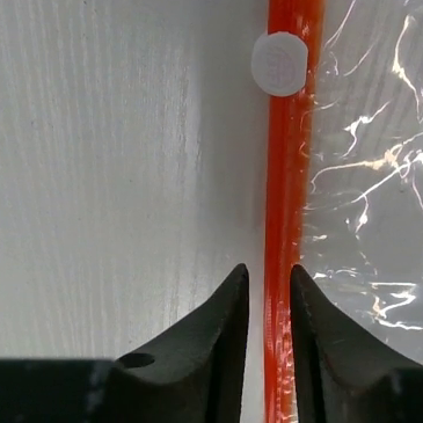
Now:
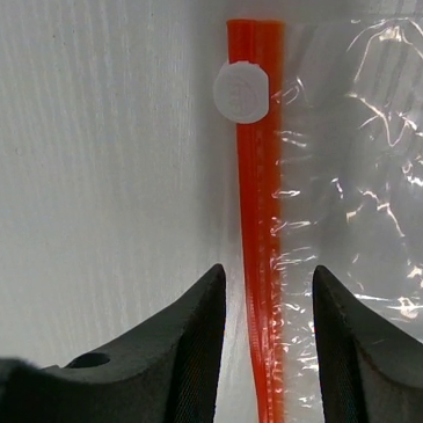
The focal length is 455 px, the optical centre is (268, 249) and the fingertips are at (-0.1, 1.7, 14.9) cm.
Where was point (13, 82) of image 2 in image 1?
[36, 50]
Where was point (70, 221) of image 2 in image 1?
[83, 202]
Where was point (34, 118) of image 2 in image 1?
[55, 89]
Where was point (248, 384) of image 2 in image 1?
[260, 380]
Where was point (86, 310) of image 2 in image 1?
[92, 298]
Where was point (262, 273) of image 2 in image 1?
[283, 260]
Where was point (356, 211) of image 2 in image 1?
[380, 190]
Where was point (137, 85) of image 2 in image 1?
[169, 55]
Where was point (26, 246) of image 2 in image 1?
[33, 230]
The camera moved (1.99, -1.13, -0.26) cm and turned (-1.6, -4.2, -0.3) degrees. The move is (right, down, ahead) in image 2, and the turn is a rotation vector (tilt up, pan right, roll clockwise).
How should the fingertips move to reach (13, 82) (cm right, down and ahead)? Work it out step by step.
In image 1: (36, 50)
Lens distortion: small
Without the rotation = (36, 50) rotated by (1.6, 4.2, 0.3) degrees = (75, 41)
Parallax in x = 75 − 13 = 62 px
Pixels from centre = 75 − 268 = -193 px
Depth = (focal length × move right − pixels from centre × move ahead) ÷ parallax = (455 × 1.99 − (-193) × (-0.26)) ÷ 62 = (905.45 − 50.18) ÷ 62 = 855.27 ÷ 62 = 13.8 cm
Right of the camera = (x − centre x) × depth ÷ focal length = (13 − 268) × 13.8 ÷ 455 = -7.7 cm
Down from the camera = (y − centre y) × depth ÷ focal length = (82 − 249) × 13.8 ÷ 455 = -5.1 cm
From the fingertips = (right, down, depth) − fingertips = (-7.7, -5.1, 13.8) − (-0.1, 1.7, 14.9) = (-7.6, -6.8, -1.1) cm
Between the fingers? no
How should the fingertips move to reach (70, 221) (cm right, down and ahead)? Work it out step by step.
In image 1: (83, 202)
Lens distortion: small
Without the rotation = (83, 202) rotated by (1.6, 4.2, 0.3) degrees = (121, 190)
Parallax in x = 121 − 70 = 51 px
Pixels from centre = 121 − 268 = -147 px
Depth = (focal length × move right − pixels from centre × move ahead) ÷ parallax = (455 × 1.99 − (-147) × (-0.26)) ÷ 51 = (905.45 − 38.22) ÷ 51 = 867.23 ÷ 51 = 17.0 cm
Right of the camera = (x − centre x) × depth ÷ focal length = (70 − 268) × 17.0 ÷ 455 = -7.4 cm
Down from the camera = (y − centre y) × depth ÷ focal length = (221 − 249) × 17.0 ÷ 455 = -1.0 cm
From the fingertips = (right, down, depth) − fingertips = (-7.4, -1.0, 17.0) − (-0.1, 1.7, 14.9) = (-7.3, -2.7, 2.1) cm
Between the fingers? no
